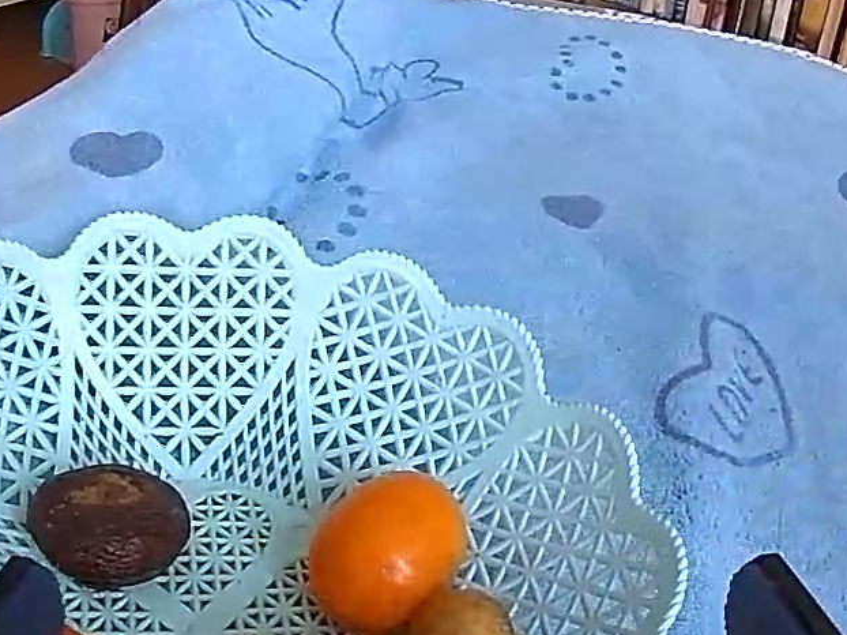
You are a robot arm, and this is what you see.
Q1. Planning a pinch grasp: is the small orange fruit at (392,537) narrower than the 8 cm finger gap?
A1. Yes.

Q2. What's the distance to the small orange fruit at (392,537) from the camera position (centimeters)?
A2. Around 19.6 cm.

